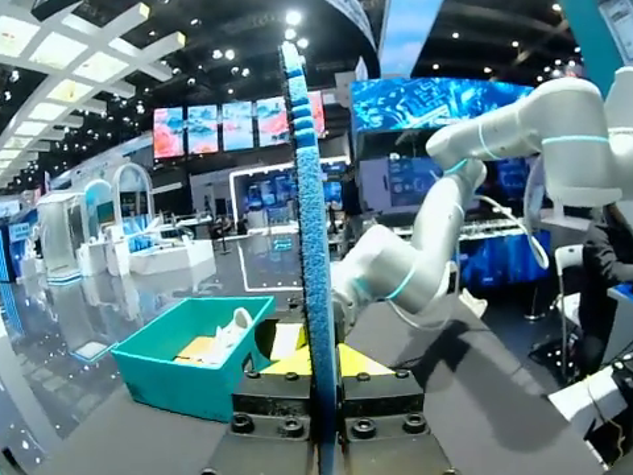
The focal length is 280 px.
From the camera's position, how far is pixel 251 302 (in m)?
0.766

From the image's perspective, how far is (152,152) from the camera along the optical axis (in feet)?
19.343

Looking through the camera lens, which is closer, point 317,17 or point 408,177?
point 408,177

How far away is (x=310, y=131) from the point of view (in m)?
0.080

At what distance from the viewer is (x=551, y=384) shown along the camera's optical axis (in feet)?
3.420

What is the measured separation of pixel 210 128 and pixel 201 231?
2410 millimetres

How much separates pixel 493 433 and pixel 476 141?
22.75 inches

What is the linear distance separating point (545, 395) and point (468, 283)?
2167mm

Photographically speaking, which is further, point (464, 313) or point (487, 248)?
point (487, 248)

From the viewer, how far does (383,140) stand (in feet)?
8.653

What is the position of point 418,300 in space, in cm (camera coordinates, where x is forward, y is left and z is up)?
(46.0, -17.9, -11.0)

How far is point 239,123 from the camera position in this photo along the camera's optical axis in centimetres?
592.7

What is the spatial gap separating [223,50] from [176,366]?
5.689 m

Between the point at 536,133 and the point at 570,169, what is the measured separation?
4.00 inches

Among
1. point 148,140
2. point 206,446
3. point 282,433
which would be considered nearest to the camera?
point 282,433

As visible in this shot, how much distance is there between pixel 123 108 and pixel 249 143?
371.4 cm

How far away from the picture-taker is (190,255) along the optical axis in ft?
15.907

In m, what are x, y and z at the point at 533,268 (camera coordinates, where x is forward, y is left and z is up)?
(2.074, -2.068, -0.287)

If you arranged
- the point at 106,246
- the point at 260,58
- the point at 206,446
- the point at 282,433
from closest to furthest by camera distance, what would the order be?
the point at 282,433
the point at 206,446
the point at 106,246
the point at 260,58

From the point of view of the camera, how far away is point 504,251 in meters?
2.168

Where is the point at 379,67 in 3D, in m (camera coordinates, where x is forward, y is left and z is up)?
(4.293, -1.063, 3.080)

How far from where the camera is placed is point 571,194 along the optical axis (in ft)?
0.832
